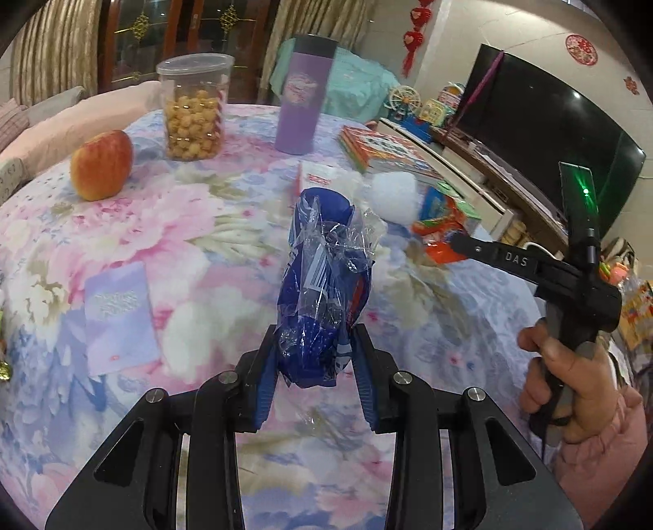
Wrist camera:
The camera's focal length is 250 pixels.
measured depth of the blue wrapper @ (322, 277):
0.104 meters
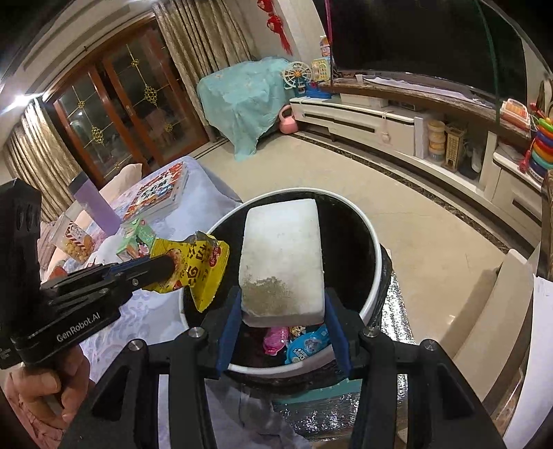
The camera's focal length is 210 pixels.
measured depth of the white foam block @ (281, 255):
0.123 meters
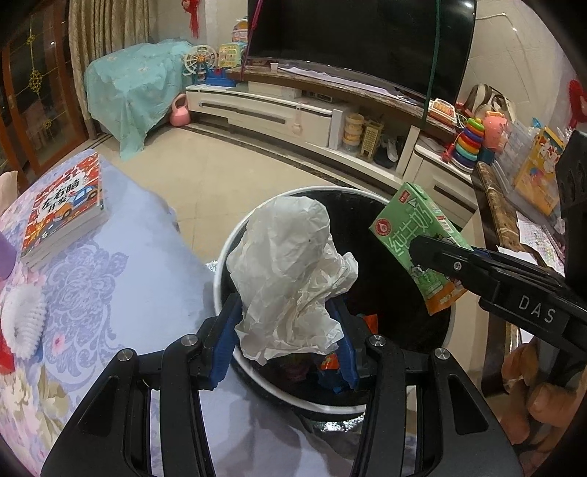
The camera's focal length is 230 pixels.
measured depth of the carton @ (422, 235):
0.123 meters
